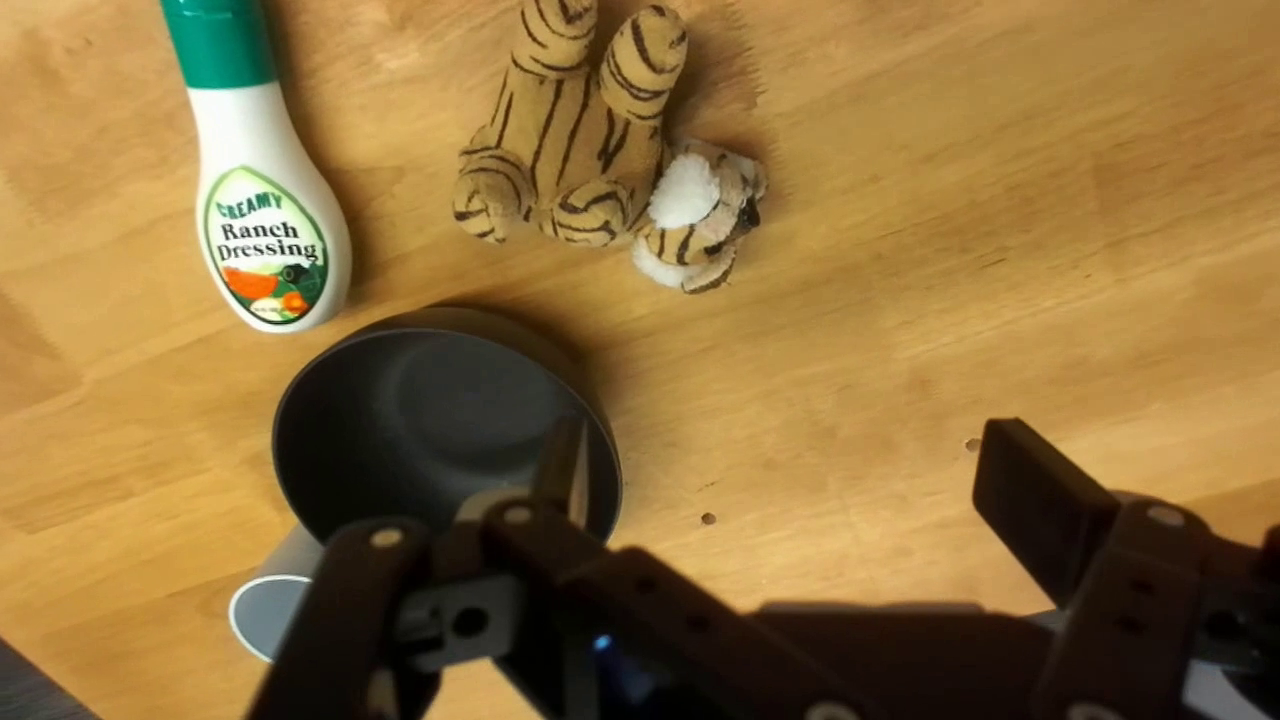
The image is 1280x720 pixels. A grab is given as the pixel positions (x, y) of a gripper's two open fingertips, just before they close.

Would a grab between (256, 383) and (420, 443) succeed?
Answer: Yes

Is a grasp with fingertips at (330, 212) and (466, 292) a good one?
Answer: No

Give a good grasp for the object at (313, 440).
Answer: [[288, 355], [436, 422]]

